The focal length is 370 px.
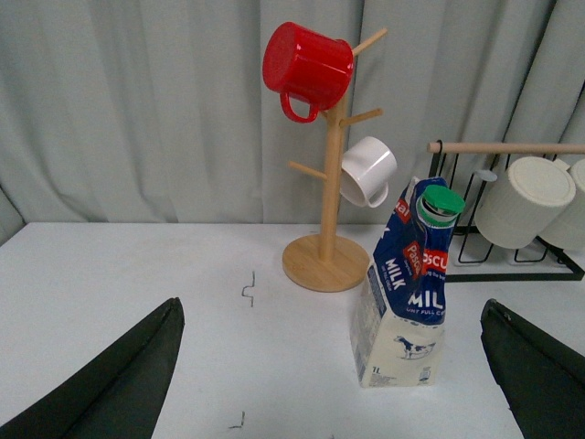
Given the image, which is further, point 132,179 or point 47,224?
point 47,224

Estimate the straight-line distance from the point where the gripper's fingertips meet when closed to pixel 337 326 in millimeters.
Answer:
356

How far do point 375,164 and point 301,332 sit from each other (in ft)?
0.745

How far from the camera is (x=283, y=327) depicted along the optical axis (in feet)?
1.431

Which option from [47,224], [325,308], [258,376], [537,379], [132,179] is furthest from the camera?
[47,224]

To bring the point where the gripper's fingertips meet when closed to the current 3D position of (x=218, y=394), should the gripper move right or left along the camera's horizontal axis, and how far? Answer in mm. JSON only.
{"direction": "left", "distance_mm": 82}

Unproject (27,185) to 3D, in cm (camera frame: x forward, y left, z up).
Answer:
(57.7, 42.3, 6.4)

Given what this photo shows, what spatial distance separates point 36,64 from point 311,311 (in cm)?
47.6

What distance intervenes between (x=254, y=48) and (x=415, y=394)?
440 mm

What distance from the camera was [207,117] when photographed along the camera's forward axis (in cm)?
50.2

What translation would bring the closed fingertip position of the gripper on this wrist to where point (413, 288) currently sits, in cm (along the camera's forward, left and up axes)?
(19.4, -8.9, -3.0)

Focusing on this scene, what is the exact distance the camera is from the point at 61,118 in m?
0.509

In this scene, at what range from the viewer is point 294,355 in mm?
403

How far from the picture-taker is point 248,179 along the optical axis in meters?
0.568

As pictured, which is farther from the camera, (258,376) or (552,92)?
(552,92)

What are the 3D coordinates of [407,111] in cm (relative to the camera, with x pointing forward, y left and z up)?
(50.2, -15.8, 15.7)

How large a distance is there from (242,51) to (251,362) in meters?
0.375

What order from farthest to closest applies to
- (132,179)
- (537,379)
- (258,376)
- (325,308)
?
(132,179) → (325,308) → (258,376) → (537,379)

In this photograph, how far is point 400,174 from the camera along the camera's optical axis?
22.23 inches

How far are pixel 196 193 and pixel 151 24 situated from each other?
0.794 ft

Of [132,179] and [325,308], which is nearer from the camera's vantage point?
[325,308]

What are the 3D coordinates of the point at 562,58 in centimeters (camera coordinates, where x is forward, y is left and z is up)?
(46.1, -34.4, 21.3)

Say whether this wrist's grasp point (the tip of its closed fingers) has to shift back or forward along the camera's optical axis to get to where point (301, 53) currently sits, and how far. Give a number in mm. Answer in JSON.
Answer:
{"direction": "forward", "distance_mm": 236}

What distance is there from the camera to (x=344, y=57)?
0.364 meters

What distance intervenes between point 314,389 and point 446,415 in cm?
12.7

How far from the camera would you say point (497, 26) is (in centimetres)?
44.5

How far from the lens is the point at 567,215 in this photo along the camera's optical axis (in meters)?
0.445
